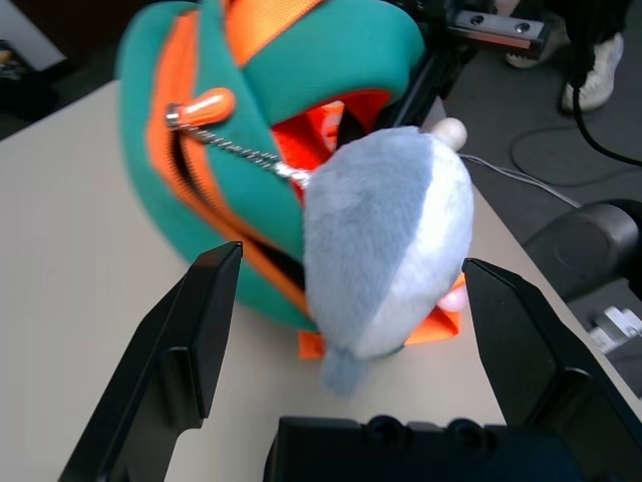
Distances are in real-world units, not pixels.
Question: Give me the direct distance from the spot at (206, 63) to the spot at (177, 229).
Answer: 71 mm

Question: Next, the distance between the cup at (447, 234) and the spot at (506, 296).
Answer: not in the image

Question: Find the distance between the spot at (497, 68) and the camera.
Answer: 1359 mm

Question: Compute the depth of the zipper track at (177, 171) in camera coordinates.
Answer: 159 mm

